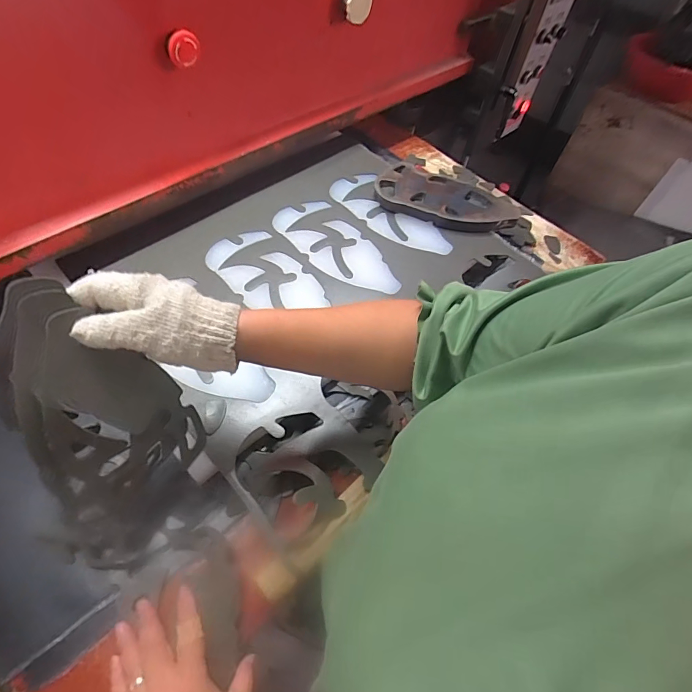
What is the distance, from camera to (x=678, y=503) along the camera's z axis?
170mm

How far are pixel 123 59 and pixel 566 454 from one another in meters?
0.723

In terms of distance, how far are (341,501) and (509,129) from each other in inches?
46.43

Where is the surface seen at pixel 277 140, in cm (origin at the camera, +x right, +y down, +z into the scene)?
(-11.1, -33.3, 68.0)

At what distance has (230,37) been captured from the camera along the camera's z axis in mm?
764

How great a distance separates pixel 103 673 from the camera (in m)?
0.377

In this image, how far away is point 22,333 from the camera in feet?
1.011

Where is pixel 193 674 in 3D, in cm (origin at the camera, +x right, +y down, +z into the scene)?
(-12.8, 27.5, 35.1)

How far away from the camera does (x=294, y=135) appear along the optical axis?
2.270 feet

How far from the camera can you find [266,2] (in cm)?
68.8

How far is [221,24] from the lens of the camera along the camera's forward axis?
741mm

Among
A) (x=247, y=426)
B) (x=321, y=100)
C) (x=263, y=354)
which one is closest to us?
(x=263, y=354)

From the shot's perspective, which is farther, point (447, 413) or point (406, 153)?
point (406, 153)

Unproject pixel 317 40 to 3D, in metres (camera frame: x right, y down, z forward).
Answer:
(-0.050, -0.542, 0.743)

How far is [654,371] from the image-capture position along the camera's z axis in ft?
0.692

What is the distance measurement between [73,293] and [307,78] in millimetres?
729

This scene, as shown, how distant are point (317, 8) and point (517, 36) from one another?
0.564 m

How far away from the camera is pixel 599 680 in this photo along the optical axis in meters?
0.159

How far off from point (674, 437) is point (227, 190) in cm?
66.6

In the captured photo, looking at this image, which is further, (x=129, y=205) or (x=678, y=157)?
(x=678, y=157)

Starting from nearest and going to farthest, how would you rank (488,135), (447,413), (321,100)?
1. (447,413)
2. (321,100)
3. (488,135)

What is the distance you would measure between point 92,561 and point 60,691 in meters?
0.101

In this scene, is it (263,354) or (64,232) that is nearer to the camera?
(263,354)
